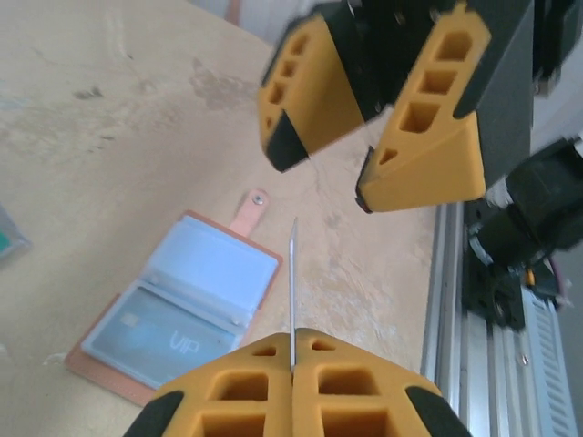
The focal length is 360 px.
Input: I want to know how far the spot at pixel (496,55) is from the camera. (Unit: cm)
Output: From the lens, the spot at pixel (496,55) is about 9.8 cm away.
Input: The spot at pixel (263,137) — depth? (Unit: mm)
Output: Looking through the camera, the spot at pixel (263,137) is about 153 mm away.
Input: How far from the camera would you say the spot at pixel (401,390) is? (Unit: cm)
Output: The spot at pixel (401,390) has a depth from the camera of 6.2 cm.
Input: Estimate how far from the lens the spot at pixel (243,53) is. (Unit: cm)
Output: Looking through the camera, the spot at pixel (243,53) is about 56.4 cm away.
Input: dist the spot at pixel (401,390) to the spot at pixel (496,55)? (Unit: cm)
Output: A string stretched from the spot at pixel (401,390) to the spot at pixel (496,55) would measure 9.2 cm.
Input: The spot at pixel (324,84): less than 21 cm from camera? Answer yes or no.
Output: Yes
